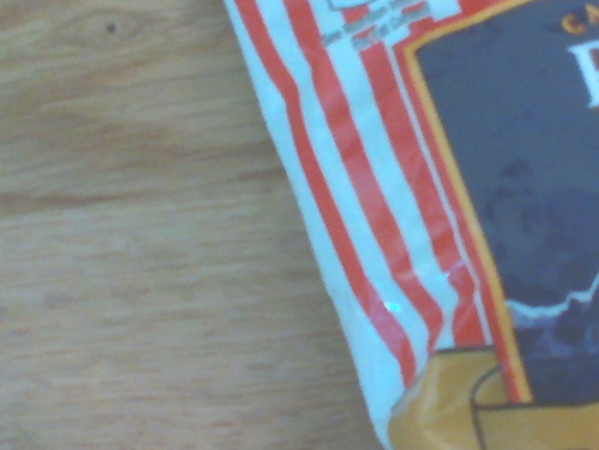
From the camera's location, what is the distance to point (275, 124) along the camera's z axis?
0.557 ft

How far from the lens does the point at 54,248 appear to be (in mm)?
182

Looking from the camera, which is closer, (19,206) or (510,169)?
(510,169)

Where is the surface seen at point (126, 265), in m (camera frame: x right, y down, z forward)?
(-0.030, 0.007, 0.182)

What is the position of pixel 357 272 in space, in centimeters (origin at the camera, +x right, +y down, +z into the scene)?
(0.9, 0.7, 15.6)

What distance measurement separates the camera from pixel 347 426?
0.181m

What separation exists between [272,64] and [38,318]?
0.192ft

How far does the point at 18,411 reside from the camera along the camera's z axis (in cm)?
17.8

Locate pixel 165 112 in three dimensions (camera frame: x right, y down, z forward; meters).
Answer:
(-0.023, -0.020, 0.186)

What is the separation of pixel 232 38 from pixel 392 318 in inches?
2.58

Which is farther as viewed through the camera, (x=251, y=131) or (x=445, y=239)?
(x=251, y=131)

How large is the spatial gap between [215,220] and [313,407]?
37 mm

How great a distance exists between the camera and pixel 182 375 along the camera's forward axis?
181 mm

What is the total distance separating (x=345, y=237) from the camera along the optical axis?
0.158 metres

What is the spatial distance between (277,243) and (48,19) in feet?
0.182

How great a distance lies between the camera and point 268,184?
0.185 m

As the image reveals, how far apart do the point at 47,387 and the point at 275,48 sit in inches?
2.69

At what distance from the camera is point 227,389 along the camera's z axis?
181 millimetres

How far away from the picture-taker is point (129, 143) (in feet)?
0.605

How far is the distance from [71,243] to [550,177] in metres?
0.084

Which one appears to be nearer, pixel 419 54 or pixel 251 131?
pixel 419 54
